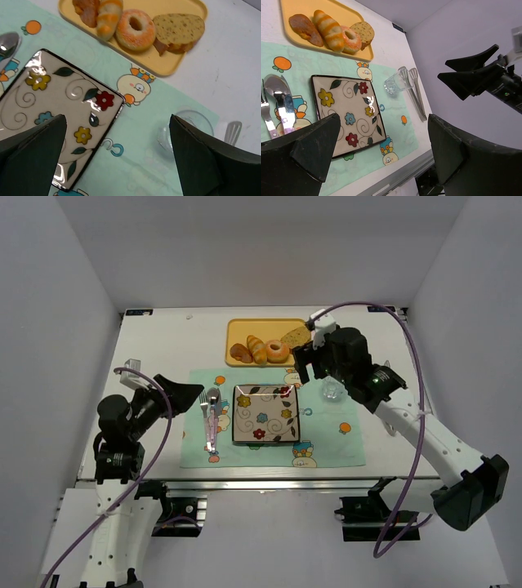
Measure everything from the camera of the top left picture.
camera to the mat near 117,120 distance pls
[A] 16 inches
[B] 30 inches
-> A
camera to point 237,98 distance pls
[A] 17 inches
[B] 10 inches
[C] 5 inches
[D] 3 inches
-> A
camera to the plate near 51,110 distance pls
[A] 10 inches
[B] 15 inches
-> B
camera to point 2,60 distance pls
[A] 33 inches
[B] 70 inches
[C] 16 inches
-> C
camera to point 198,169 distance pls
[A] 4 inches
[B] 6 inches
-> A
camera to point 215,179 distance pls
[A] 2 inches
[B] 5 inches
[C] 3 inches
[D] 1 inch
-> C
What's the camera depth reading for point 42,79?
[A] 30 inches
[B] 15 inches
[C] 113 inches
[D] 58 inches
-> B
